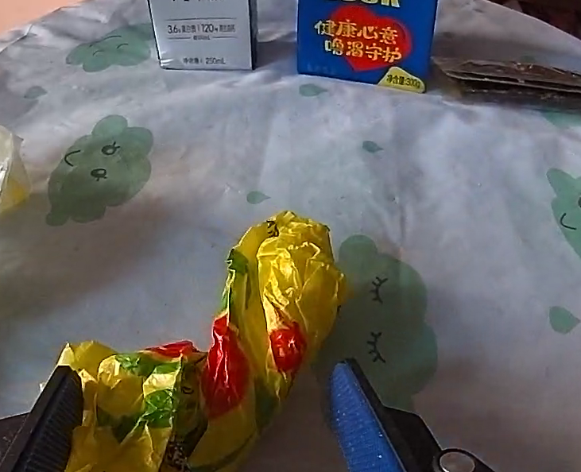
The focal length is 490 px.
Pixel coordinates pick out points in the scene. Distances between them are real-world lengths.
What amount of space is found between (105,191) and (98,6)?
0.676 feet

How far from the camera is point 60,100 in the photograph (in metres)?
0.240

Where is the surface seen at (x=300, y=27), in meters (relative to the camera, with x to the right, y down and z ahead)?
(0.009, -0.111, 0.246)

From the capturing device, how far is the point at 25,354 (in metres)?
0.142

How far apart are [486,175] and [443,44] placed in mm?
125

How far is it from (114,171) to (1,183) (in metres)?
0.063

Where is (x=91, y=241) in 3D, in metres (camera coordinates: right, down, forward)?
(-0.076, 0.002, 0.177)

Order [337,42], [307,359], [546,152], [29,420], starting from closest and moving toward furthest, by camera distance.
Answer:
[29,420] < [307,359] < [546,152] < [337,42]

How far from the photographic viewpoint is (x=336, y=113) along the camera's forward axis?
0.760ft

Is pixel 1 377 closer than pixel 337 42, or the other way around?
pixel 1 377

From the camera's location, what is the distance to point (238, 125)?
0.738 ft

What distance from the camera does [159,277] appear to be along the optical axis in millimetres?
167

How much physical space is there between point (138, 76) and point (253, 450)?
21.4 centimetres

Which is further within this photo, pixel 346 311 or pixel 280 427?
pixel 346 311

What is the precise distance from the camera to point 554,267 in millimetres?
175

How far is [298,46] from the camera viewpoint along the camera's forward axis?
0.835 feet

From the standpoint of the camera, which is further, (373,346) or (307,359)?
(373,346)

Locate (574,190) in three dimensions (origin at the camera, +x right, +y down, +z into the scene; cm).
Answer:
(13.6, -2.2, 20.4)

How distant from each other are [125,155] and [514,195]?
17.5 cm

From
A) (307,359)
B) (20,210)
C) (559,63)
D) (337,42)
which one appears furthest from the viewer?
(559,63)

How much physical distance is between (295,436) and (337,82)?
0.604 ft

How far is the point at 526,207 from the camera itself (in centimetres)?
19.5

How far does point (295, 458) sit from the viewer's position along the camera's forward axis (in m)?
0.126
